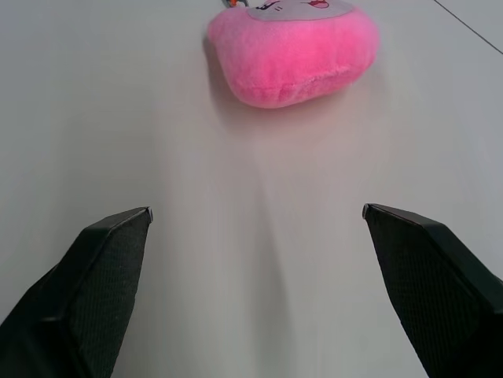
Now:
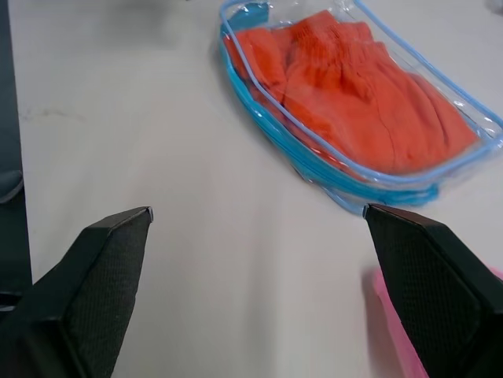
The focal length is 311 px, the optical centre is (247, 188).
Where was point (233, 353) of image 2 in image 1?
[63, 128]
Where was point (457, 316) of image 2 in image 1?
on the gripper
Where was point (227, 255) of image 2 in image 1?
[46, 56]
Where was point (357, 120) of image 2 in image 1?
out of view
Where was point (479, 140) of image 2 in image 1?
out of view
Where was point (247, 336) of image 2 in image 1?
[78, 114]
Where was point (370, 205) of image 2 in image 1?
on the gripper
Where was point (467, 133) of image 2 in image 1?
out of view
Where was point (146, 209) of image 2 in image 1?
on the gripper
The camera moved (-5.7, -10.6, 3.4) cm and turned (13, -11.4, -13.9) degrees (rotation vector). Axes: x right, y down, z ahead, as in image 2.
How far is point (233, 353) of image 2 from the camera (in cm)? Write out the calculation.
Match in image 1: (63, 128)
Lens distortion: small
With the camera's turn undone = (63, 128) rotated by (-13, 11.4, 13.9) degrees = (151, 170)
Parallax in y = 170 - 353 = -183 px
Pixels from centre = 170 - 188 = -18 px
Depth = (focal length * move down - pixels from centre * move ahead) / parallax = (311 * (-10.6) - (-18) * 3.4) / (-183) = (-3296.6 - (-61.2)) / (-183) = -3235.4 / (-183) = 17.7 cm
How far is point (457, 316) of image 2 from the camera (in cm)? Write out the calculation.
Match in image 1: it moves with the camera, so can't triangulate
Estimated depth ≈ 6.0 cm
